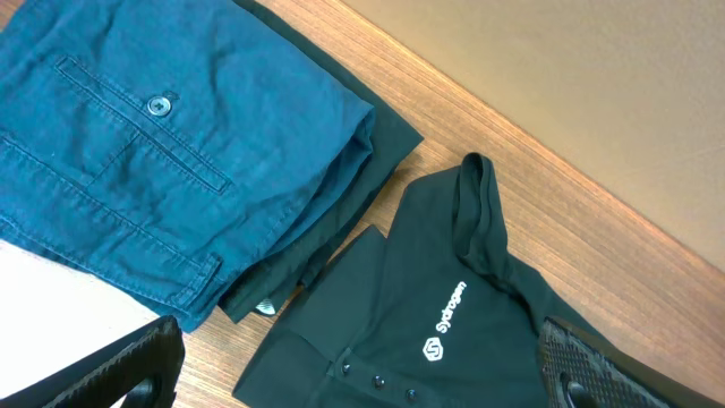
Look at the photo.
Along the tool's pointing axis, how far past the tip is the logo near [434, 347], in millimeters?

213 mm

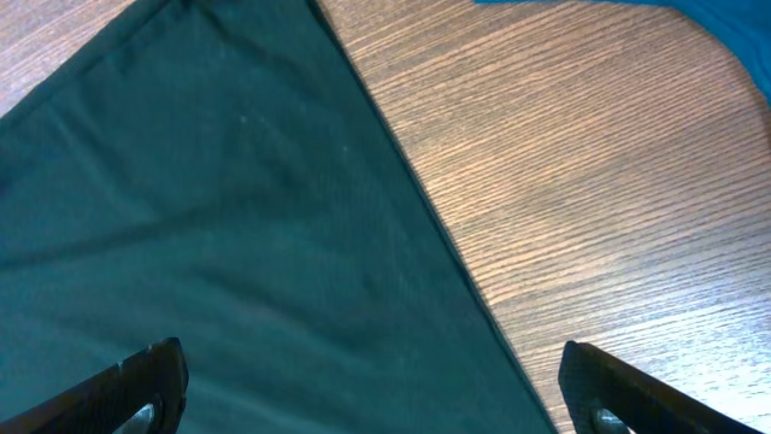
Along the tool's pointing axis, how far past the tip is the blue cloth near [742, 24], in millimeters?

130 mm

